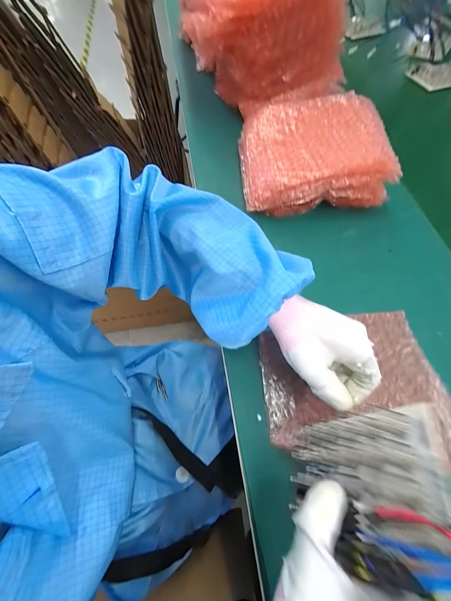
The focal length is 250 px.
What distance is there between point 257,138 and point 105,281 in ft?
1.09

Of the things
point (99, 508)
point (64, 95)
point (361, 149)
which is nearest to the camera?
point (99, 508)

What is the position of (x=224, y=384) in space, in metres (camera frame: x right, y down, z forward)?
(-0.002, 0.145, 0.435)

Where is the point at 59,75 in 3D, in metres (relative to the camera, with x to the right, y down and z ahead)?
(-0.428, -0.582, 0.652)

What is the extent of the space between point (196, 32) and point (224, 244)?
17.45 inches

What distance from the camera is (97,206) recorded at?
0.21 metres

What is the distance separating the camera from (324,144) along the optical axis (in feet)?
1.23

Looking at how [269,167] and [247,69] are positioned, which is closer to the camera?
[269,167]

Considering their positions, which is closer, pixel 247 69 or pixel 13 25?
pixel 247 69

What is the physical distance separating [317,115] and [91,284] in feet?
1.39

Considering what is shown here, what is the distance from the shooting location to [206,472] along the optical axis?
0.37 meters

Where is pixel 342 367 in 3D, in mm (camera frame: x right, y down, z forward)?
(115, 66, 248)

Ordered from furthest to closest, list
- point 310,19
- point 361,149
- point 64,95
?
point 64,95 > point 310,19 > point 361,149

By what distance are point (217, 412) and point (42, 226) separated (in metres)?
0.35

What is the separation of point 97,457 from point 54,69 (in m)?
0.90

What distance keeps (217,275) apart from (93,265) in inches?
4.34

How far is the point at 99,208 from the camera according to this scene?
0.702 ft

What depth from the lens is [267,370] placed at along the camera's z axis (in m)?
0.28

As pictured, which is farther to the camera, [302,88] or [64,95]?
[64,95]

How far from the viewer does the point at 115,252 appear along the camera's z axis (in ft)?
0.82

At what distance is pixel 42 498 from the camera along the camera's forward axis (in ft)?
0.52

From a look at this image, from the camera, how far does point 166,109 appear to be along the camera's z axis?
28.78 inches

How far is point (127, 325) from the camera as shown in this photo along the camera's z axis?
1049mm
